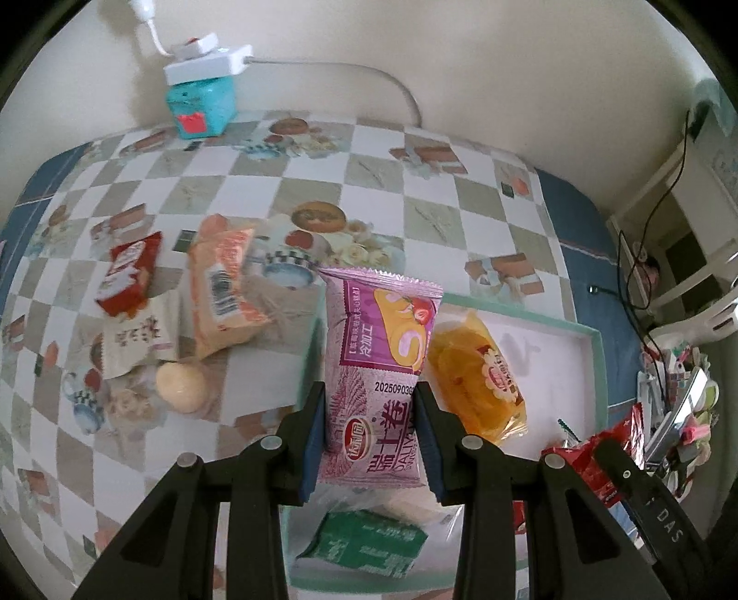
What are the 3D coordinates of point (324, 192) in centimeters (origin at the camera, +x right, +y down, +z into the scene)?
(-4.4, -12.7, 26.7)

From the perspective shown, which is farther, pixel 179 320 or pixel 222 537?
pixel 179 320

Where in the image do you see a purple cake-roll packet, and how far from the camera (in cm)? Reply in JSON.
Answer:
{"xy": [378, 369], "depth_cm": 10.2}

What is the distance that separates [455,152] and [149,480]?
1.612ft

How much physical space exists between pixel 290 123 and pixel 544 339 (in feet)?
1.320

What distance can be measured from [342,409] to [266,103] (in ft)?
1.379

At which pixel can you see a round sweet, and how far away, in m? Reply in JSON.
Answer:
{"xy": [180, 381], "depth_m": 0.154}

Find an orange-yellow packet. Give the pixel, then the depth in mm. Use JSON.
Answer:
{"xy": [480, 374], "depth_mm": 175}

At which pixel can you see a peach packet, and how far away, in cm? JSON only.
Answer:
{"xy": [224, 291], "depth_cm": 17.2}

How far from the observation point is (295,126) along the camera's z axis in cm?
30.4

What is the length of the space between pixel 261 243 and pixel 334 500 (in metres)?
0.218

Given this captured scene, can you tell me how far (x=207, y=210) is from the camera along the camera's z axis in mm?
238

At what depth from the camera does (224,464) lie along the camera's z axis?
0.069 m

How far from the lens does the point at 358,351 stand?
103mm

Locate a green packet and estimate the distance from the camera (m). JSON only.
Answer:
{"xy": [369, 545], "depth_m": 0.140}

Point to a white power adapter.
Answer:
(201, 66)

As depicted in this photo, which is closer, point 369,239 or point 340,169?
point 369,239

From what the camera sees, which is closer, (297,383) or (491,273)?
(297,383)

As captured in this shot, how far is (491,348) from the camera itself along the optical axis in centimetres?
18.6

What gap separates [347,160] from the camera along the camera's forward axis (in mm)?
291

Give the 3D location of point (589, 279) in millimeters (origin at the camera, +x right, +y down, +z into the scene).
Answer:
(303, -52, 298)

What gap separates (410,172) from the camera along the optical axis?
0.985 ft

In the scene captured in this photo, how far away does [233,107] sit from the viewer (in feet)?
0.947
